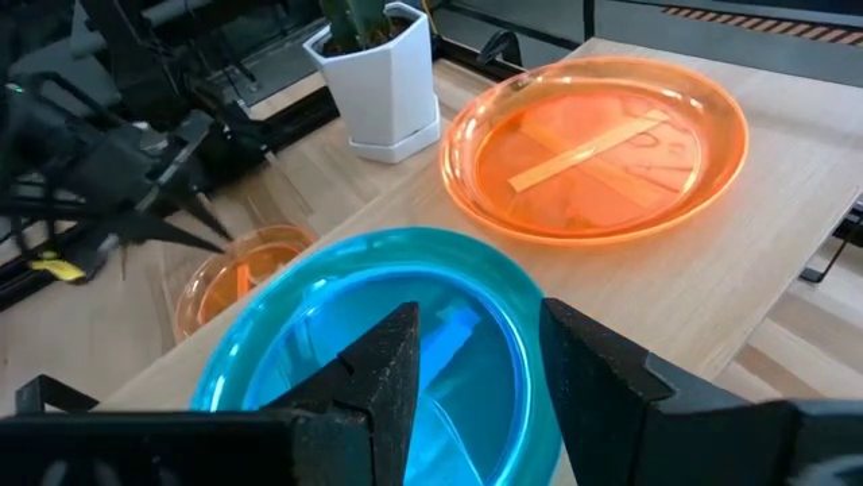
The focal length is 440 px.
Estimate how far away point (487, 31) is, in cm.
281.1
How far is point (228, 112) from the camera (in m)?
0.62
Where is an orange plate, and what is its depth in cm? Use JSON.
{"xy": [595, 149], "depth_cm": 24.4}
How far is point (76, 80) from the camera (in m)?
0.90
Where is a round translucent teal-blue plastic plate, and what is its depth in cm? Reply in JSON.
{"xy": [487, 436], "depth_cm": 14.9}
